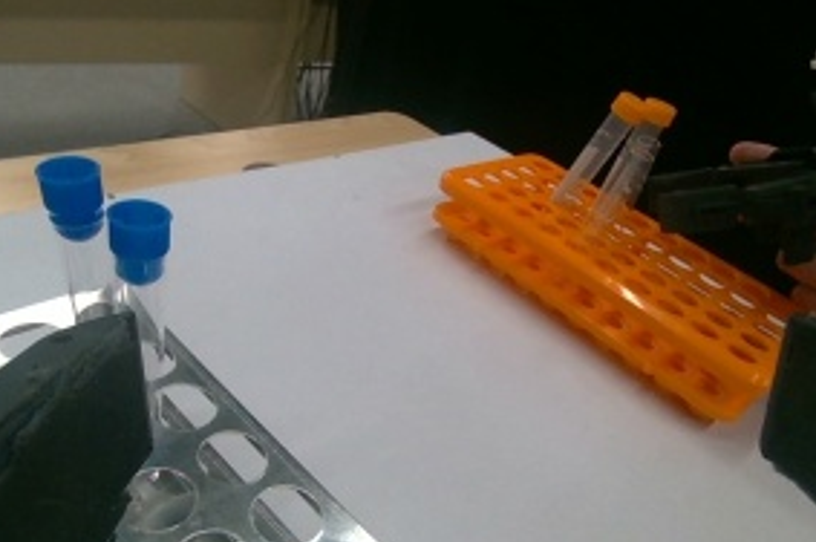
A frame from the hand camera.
farther from camera: the orange rack at pixel (687, 318) or the blue cap at pixel (139, 217)?

the orange rack

Can you estimate how wide the blue cap at pixel (139, 217) actually is, in centimeters?

roughly 1.4 centimeters

